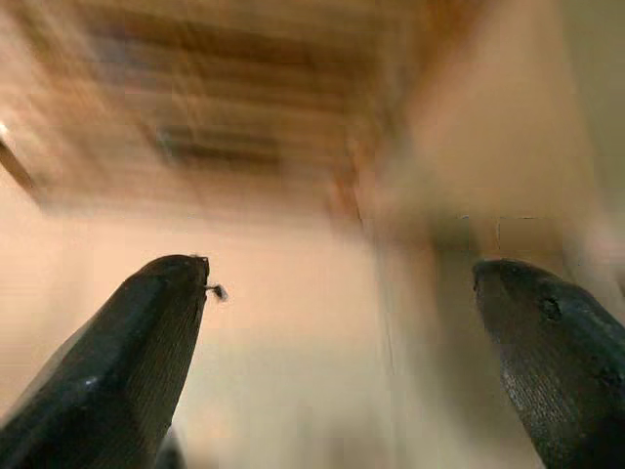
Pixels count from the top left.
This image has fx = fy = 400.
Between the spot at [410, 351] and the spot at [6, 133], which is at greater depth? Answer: The spot at [410, 351].
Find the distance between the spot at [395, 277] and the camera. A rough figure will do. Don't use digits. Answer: Eighty-five centimetres.
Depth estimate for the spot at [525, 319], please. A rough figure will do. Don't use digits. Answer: Eight centimetres.
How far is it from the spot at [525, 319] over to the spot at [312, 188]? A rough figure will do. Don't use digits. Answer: Seventy-eight centimetres.
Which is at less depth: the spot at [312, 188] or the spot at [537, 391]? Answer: The spot at [537, 391].
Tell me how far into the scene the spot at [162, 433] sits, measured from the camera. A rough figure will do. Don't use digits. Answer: Seven centimetres.
